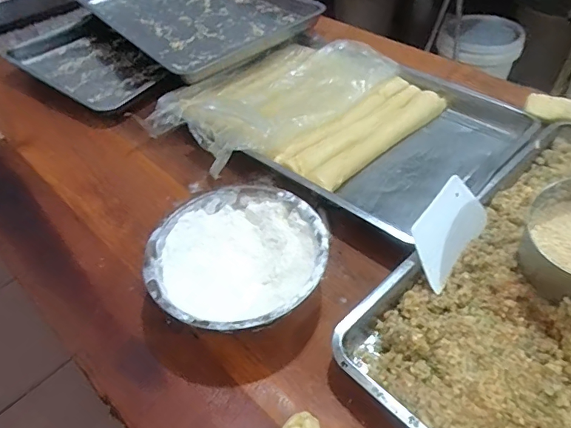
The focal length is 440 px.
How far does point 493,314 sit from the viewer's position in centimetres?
53.9

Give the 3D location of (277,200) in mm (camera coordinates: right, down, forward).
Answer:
(-12, -19, 623)

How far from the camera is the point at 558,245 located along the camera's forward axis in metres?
0.525

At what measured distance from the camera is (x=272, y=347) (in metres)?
0.562

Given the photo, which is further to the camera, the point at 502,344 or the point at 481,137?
the point at 481,137

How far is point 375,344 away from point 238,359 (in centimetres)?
17.1

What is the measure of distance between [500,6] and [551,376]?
4.903ft

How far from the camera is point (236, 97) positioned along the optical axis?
33.42 inches

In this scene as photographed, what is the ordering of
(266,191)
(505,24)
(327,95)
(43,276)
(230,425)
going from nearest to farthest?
(230,425) < (266,191) < (327,95) < (43,276) < (505,24)

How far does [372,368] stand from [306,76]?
59.3cm

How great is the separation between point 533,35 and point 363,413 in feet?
5.416

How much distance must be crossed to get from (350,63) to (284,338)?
1.906 feet

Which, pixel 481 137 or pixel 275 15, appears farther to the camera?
pixel 275 15

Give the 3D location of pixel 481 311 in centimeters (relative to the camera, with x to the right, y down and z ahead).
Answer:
(23.8, 11.9, 54.0)

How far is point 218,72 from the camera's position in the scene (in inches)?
36.57

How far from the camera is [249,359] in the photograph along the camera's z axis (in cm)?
56.0

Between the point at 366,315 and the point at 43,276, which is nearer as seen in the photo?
the point at 366,315

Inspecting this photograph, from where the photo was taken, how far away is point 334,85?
853 mm

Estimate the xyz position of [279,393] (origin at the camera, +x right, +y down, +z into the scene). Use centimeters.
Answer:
(-0.7, 20.7, 51.1)

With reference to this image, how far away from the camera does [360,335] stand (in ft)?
1.725

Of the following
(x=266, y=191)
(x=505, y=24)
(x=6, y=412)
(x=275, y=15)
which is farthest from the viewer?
(x=505, y=24)

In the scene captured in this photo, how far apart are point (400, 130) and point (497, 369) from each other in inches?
17.77

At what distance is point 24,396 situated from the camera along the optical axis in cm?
121.3
